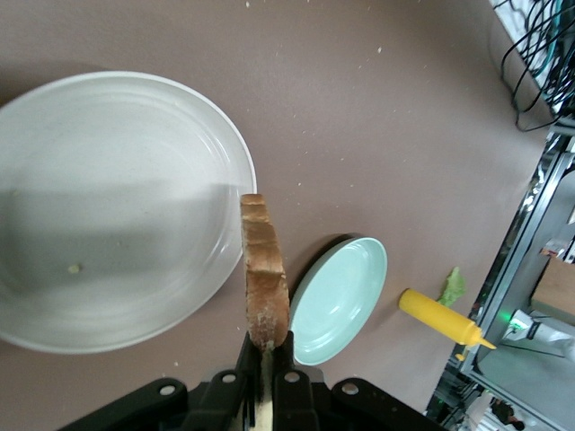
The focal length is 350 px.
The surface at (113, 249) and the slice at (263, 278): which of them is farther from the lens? surface at (113, 249)
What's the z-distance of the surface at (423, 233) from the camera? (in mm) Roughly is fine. 684
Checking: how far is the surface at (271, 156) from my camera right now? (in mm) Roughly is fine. 340
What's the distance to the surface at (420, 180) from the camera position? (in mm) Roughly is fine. 592
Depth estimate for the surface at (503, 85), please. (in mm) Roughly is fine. 698
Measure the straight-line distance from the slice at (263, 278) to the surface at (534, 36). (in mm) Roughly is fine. 851
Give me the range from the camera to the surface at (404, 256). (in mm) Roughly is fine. 661
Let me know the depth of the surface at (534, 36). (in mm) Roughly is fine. 698
